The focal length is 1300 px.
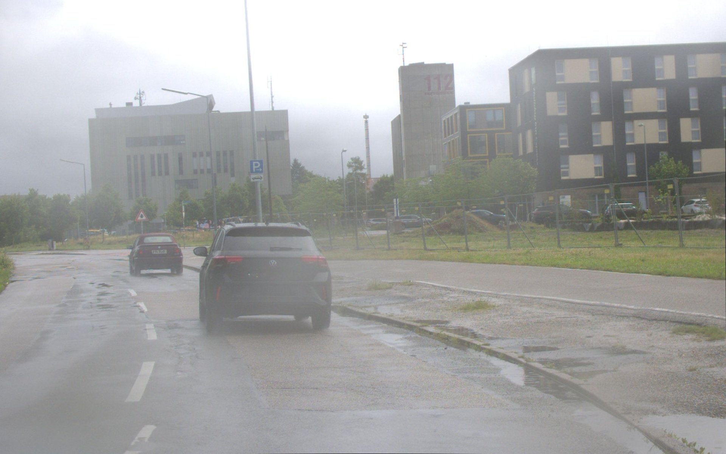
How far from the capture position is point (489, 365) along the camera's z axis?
13803mm

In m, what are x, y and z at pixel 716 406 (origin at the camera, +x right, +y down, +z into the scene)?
(2.75, 1.41, 9.99)

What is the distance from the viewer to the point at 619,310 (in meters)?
18.6

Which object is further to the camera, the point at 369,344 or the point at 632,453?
the point at 369,344

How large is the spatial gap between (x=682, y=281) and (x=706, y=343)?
8.55m

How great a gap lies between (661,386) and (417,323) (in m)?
8.07

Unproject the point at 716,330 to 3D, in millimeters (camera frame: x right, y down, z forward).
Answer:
(4146, 1244, 15080)

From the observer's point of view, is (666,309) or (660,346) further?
(666,309)

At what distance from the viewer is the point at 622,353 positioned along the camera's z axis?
45.8 ft

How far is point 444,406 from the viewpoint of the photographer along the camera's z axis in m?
10.6

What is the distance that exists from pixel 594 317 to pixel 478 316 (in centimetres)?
212

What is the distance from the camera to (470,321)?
63.4 ft

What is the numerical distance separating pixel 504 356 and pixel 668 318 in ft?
10.8

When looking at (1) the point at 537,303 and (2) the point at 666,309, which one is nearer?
(2) the point at 666,309

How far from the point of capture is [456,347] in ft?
55.3

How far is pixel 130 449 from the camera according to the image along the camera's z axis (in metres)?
8.60

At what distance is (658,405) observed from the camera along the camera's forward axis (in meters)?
10.3

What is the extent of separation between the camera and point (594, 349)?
14621 millimetres

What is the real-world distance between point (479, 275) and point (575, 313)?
10.2m

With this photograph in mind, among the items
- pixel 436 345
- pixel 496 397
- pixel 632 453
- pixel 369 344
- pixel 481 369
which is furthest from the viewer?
pixel 369 344

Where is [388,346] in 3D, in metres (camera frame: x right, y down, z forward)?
(0.34, 1.53, 16.11)

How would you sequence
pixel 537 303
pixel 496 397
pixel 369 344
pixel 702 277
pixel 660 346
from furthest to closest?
pixel 702 277, pixel 537 303, pixel 369 344, pixel 660 346, pixel 496 397

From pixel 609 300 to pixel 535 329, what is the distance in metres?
3.24
